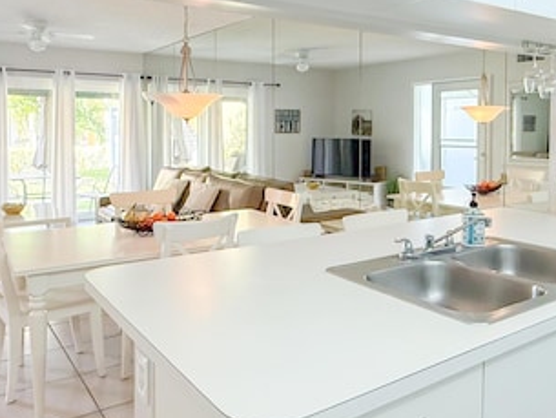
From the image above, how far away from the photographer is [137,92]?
28.0 feet

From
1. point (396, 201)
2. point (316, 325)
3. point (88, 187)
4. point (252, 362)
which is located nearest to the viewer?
point (252, 362)

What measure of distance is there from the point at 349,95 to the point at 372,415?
137 inches

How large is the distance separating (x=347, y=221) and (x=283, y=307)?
4.54 feet

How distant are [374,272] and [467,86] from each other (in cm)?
167

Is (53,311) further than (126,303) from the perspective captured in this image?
Yes

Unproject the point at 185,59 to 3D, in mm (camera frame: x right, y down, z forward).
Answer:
(-555, -897, 3850)

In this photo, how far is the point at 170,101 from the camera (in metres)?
4.23

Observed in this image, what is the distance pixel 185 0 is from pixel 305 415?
49.7 inches

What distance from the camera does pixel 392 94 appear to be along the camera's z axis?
12.0ft

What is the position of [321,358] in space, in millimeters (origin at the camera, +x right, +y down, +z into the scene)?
(82, 276, 1059)

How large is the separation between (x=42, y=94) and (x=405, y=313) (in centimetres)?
783

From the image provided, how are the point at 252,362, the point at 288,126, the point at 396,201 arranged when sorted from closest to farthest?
1. the point at 252,362
2. the point at 396,201
3. the point at 288,126

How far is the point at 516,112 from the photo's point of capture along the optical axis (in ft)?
9.53

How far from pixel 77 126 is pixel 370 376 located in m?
8.09

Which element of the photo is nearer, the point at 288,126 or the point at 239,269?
the point at 239,269

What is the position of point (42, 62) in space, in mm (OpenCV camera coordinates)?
(-2960, -1804, 8135)

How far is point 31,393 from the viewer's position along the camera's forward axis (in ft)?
9.92

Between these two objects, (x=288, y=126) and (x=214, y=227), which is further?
(x=288, y=126)

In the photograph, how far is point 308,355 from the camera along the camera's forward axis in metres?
1.08

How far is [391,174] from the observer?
11.9 ft

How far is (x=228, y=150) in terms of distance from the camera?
709 centimetres

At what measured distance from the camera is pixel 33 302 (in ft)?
8.88
